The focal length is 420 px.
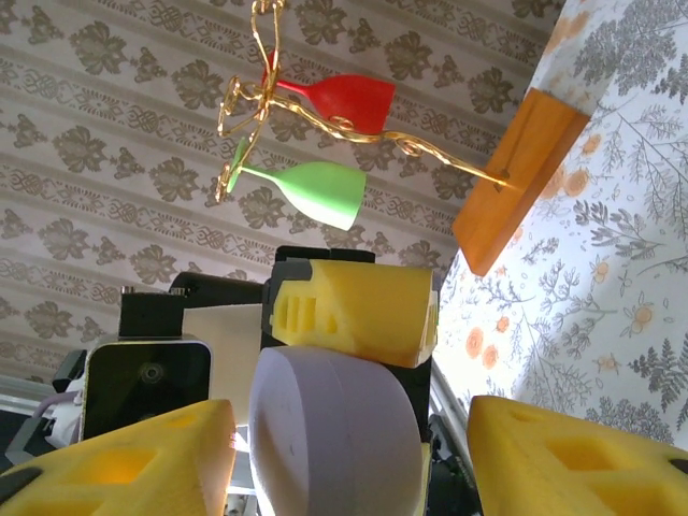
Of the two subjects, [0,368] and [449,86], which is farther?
[0,368]

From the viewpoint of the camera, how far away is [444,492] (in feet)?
1.349

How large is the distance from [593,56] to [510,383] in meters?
0.356

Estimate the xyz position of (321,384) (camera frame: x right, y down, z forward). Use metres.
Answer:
(-0.005, 0.024, 0.079)

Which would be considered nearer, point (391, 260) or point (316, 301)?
point (316, 301)

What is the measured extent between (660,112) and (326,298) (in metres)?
0.373

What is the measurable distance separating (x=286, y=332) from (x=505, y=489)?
0.245 feet

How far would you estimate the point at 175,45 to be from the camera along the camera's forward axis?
57.7 cm

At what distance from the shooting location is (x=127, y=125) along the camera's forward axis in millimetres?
601

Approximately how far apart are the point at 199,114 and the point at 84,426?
1.822 feet

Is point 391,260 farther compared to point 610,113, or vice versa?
point 391,260

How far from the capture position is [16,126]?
23.10 inches

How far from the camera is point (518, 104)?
648 millimetres

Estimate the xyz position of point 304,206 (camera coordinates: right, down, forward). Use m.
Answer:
(-0.056, -0.068, 0.561)

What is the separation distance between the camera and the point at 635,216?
13.10 inches

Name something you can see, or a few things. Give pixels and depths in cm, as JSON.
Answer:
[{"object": "case", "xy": [339, 434], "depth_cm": 7.3}]

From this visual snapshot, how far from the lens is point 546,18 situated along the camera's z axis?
2.016 feet

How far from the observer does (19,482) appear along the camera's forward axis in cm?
6.0
